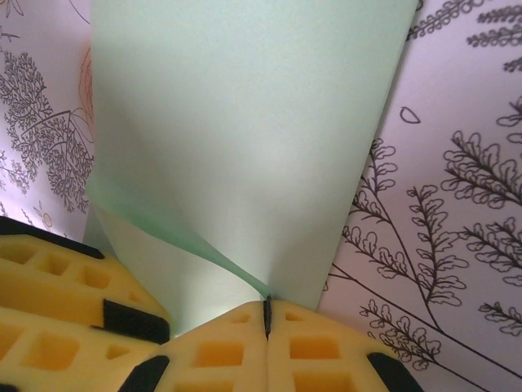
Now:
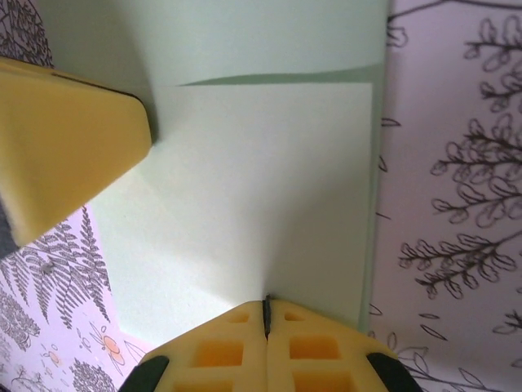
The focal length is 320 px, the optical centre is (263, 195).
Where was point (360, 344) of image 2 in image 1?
on the gripper
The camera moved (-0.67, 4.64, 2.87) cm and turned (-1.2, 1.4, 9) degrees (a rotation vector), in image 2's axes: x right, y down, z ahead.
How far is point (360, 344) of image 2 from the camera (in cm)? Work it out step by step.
Match in image 1: it moves with the camera, so can't triangulate
Depth ≈ 6.5 cm
